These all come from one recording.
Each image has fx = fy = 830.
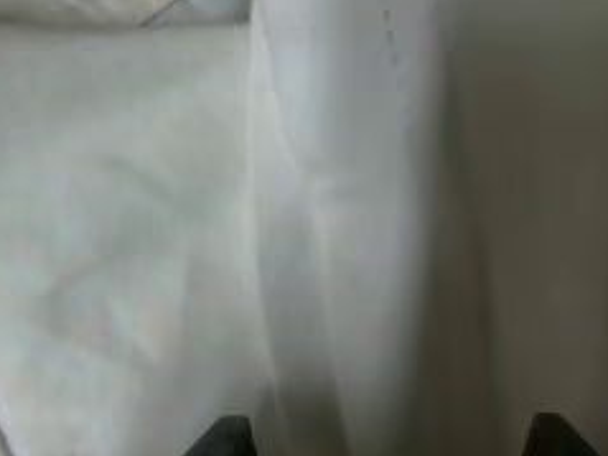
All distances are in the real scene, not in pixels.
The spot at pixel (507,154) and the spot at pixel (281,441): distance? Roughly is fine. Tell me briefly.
Close to 5 centimetres.

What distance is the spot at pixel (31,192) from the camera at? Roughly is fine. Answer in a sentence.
It's about 11 centimetres away.

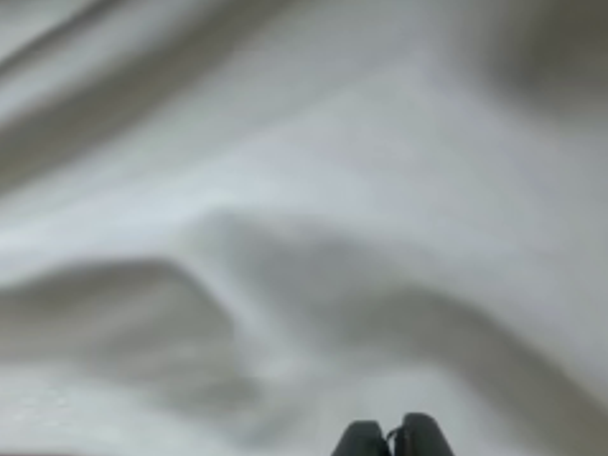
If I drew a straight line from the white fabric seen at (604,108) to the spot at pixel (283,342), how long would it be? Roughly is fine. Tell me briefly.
Roughly 8 centimetres in a straight line.

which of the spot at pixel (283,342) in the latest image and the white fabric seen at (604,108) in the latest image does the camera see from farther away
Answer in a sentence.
The spot at pixel (283,342) in the latest image is further.

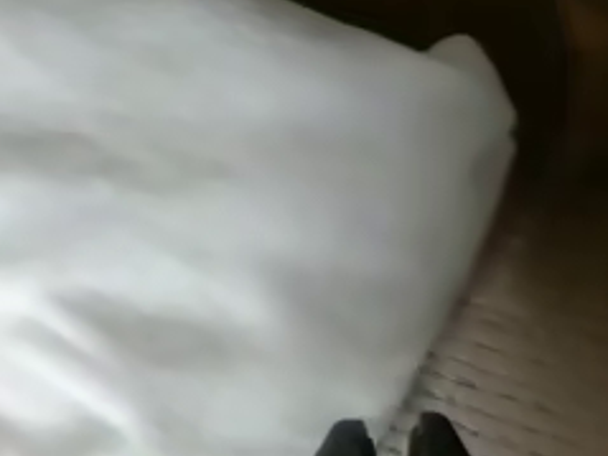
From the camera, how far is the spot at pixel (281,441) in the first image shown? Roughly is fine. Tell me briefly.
Estimated at 11 centimetres.

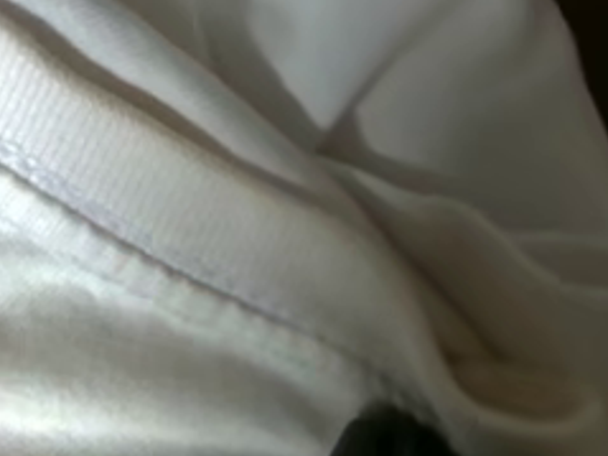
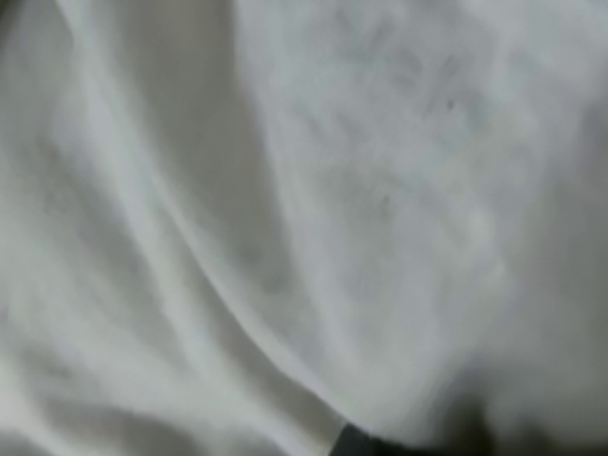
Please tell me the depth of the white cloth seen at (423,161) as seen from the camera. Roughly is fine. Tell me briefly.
Depth: 10 centimetres.

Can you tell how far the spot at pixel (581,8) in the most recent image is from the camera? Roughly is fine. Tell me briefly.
8 centimetres, roughly.

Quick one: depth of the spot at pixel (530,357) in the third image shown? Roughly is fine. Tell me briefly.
Looks like 13 centimetres.

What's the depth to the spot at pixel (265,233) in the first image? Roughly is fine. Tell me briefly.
11 centimetres.

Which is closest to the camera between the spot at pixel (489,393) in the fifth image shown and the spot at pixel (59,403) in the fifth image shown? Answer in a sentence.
The spot at pixel (489,393) in the fifth image shown is closest.

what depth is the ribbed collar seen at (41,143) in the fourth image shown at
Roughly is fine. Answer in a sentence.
It's about 11 centimetres away.

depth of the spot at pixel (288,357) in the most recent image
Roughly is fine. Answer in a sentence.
It's roughly 11 centimetres from the lens.

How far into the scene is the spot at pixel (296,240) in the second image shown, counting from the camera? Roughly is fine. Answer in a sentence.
I'd estimate 17 centimetres.

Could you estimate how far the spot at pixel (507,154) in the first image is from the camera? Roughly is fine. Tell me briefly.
Depth: 11 centimetres.

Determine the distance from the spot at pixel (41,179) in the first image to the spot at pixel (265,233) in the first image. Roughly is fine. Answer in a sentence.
My estimate is 3 centimetres.

